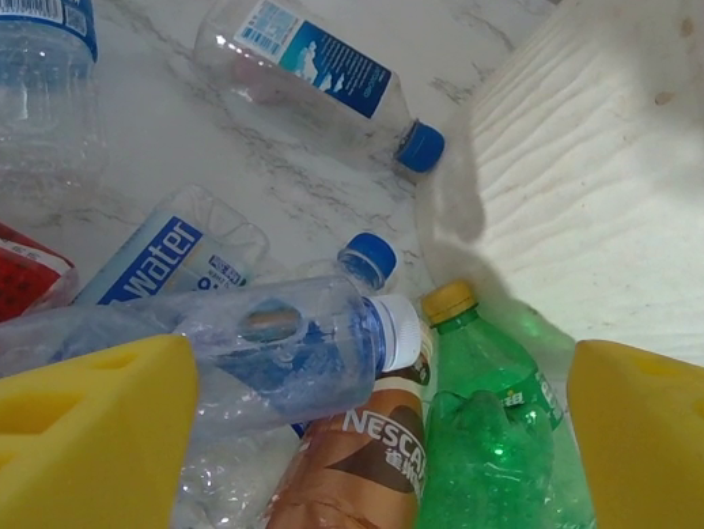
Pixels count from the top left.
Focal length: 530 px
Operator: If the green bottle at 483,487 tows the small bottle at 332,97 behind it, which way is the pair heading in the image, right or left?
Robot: right
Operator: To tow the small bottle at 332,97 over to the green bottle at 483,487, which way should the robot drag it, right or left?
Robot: right
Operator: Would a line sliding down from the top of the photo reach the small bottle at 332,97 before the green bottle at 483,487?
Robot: yes
